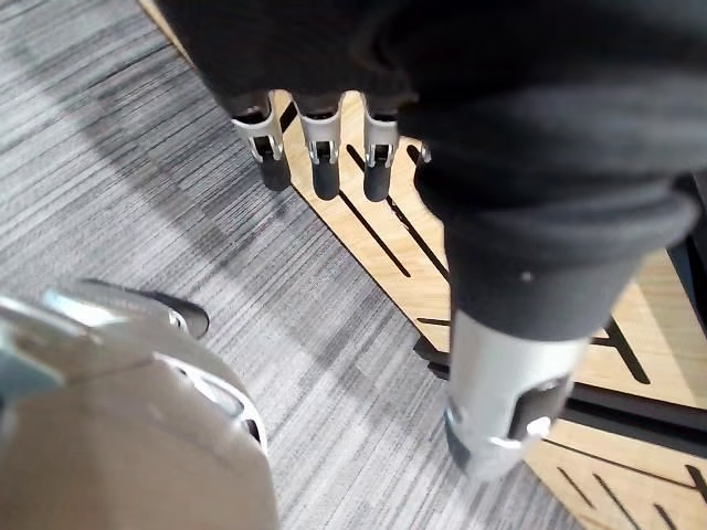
farther of pixel (200, 208) and pixel (229, 77): Pixel (200, 208).
distance between pixel (229, 77) and pixel (270, 208): 60.6 cm.
foreground pick, pixel (90, 253) vs pixel (270, 208): Pixel (90, 253).
more distant: pixel (381, 319) or pixel (25, 268): Pixel (381, 319).
pixel (90, 253) ↔ pixel (56, 155) distance: 16.7 cm.
